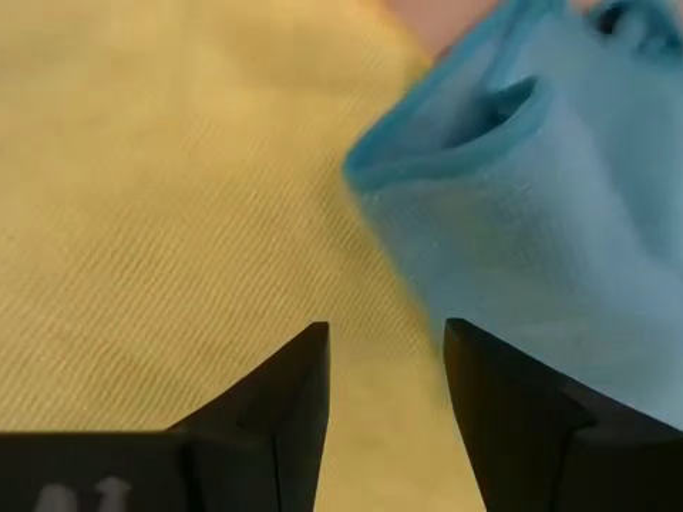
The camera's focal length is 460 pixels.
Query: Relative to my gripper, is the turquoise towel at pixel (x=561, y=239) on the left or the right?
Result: right
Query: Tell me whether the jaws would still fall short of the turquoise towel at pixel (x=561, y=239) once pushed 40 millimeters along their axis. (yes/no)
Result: no
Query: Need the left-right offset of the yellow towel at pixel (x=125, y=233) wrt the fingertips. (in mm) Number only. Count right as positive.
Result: -66
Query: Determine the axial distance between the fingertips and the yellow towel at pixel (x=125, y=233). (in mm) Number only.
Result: 17
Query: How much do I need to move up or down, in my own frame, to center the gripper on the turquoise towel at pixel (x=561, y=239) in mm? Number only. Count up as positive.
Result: 18
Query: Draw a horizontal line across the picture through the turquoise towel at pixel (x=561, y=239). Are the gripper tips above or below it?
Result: below
